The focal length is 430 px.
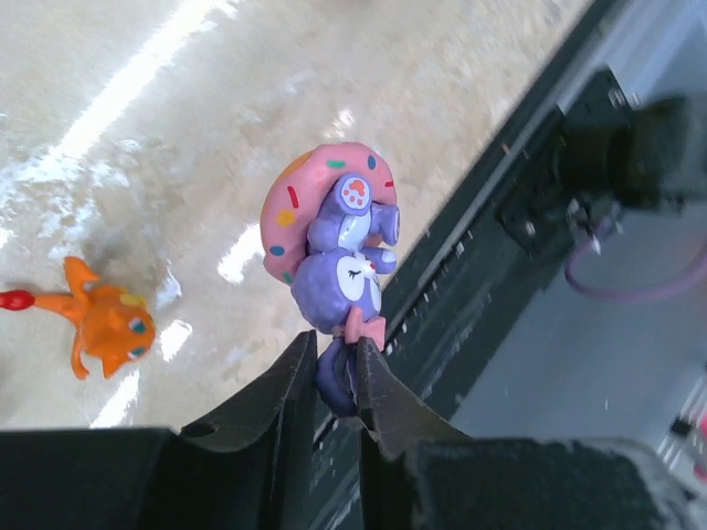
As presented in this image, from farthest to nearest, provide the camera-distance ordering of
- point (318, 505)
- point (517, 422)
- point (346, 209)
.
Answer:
point (517, 422) → point (318, 505) → point (346, 209)

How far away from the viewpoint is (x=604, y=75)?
1.437 ft

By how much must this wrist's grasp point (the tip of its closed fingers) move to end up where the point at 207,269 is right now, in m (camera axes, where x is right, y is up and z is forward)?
(-0.101, 0.023, 0.158)

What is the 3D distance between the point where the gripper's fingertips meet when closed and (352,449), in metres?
0.281

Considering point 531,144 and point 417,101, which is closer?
point 417,101

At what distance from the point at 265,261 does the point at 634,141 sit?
12.49 inches

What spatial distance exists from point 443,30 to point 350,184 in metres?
0.278

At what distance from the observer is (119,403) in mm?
297

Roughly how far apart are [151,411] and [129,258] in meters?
0.112

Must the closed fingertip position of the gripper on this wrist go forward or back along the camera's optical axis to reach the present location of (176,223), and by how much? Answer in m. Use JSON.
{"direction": "forward", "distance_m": 0.143}

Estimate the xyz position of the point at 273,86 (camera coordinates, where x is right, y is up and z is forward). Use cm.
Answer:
(-6.2, 12.8, 30.2)

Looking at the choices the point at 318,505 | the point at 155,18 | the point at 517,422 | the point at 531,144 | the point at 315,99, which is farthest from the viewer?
the point at 517,422

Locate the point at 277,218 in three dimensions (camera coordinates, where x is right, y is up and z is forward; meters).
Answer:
(-0.028, 0.017, 0.147)

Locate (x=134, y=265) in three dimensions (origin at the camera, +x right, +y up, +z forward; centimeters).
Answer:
(-15.0, 0.2, 28.4)

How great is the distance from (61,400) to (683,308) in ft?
2.361

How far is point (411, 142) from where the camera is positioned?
36.2 centimetres

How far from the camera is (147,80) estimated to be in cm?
26.7

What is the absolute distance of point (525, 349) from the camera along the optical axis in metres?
0.463

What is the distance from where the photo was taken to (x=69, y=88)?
250 mm

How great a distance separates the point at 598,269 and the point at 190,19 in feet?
1.549

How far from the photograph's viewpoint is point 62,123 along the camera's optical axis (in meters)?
0.252

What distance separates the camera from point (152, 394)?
30.6 cm

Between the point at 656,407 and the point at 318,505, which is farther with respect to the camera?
the point at 656,407

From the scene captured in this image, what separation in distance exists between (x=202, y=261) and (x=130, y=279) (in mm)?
47

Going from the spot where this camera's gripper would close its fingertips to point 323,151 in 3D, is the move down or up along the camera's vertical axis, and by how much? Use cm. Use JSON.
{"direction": "up", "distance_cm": 6.4}

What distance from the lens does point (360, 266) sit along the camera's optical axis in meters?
0.150
